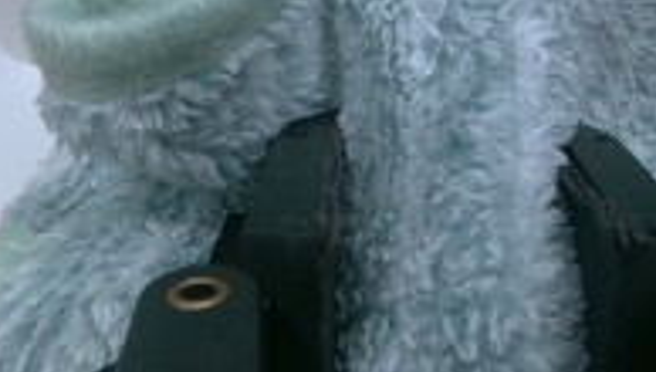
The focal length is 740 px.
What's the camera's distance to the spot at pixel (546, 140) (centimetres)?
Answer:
Around 9.1 centimetres
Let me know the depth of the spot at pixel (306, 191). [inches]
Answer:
Around 3.2 inches
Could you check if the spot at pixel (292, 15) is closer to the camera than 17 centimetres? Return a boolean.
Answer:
True
